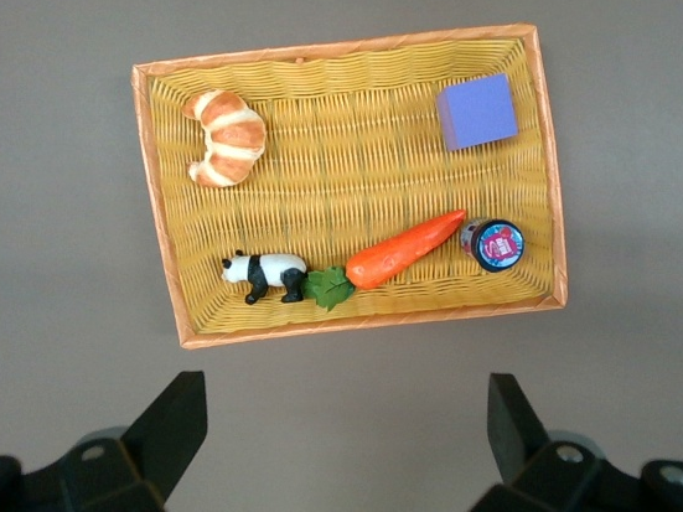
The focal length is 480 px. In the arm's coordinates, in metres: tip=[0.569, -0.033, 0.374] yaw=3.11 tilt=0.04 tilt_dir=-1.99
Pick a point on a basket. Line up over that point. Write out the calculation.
Basket: at (355, 167)
Spot straight below the gripper: (362, 263)
Gap right in the picture ≈ -0.007 m
Gap up in the picture ≈ 0.101 m
Picture right, in the arm's axes = (cos(yaw), sin(yaw)) = (cos(3.11), sin(3.11)) = (-1.000, 0.032)
Picture up, in the arm's axes = (-sin(yaw), cos(yaw)) = (-0.032, -1.000)
Move = gap right × picture right + gap up × picture up = -0.007 × (-1.000, 0.032) + 0.101 × (-0.032, -1.000) = (0.004, -0.101) m
Goal = tip + move = (0.569, -0.033) + (0.004, -0.101) = (0.573, -0.134) m
Distance to move = √(0.004² + (-0.101)²) = 0.101 m
Already lined up (within 0.02 m)? 0.101 ≥ 0.02, so no
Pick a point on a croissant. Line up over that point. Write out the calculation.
Croissant: at (233, 128)
Spot straight below the gripper: (362, 263)
Gap right in the picture ≈ -0.126 m
Gap up in the picture ≈ 0.140 m
Picture right, in the arm's axes = (cos(yaw), sin(yaw)) = (cos(3.11), sin(3.11)) = (-1.000, 0.032)
Picture up, in the arm's axes = (-sin(yaw), cos(yaw)) = (-0.032, -1.000)
Move = gap right × picture right + gap up × picture up = -0.126 × (-1.000, 0.032) + 0.140 × (-0.032, -1.000) = (0.122, -0.144) m
Goal = tip + move = (0.569, -0.033) + (0.122, -0.144) = (0.691, -0.177) m
Distance to move = √(0.122² + (-0.144)²) = 0.189 m
Already lined up (within 0.02 m)? 0.189 ≥ 0.02, so no
